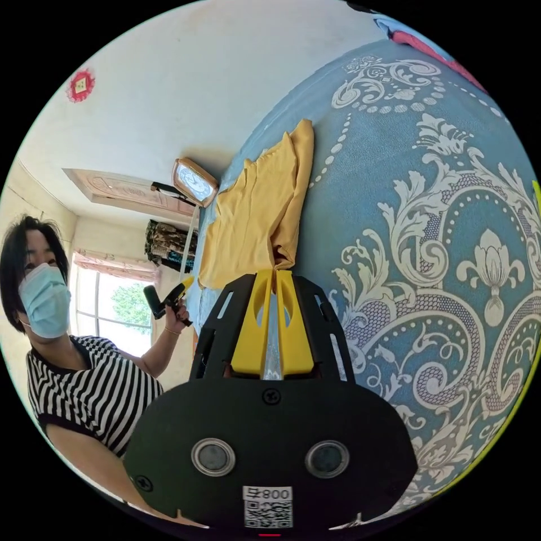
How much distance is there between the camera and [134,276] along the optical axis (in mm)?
2783

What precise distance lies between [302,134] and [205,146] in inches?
37.29

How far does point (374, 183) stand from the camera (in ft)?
0.490

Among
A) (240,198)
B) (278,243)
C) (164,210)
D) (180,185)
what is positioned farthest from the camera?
(164,210)

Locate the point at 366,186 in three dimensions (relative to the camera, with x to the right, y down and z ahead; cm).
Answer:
(11.7, -11.2, 16.0)

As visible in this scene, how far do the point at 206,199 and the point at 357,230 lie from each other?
1.443 meters

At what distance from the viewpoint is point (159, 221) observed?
2.419m

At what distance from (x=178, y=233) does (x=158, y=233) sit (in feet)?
1.248

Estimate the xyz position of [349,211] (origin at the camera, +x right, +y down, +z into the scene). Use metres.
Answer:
(0.099, -0.083, 0.179)

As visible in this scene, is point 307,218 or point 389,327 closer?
point 389,327

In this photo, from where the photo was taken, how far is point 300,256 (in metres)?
0.248

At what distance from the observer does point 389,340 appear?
0.117 meters

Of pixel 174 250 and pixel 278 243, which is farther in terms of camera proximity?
pixel 174 250

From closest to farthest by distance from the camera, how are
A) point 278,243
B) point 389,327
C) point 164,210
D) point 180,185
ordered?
point 389,327 → point 278,243 → point 180,185 → point 164,210

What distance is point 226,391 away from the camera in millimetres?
45

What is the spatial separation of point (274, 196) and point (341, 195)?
0.559 ft

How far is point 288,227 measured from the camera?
24.4 centimetres

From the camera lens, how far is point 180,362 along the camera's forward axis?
3408mm

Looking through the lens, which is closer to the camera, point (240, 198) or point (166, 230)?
point (240, 198)

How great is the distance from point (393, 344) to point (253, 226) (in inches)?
14.26

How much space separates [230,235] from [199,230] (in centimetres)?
110.6

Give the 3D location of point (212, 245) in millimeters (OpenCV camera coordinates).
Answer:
(-307, -151, 758)

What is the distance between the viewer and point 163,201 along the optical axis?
1.841 meters
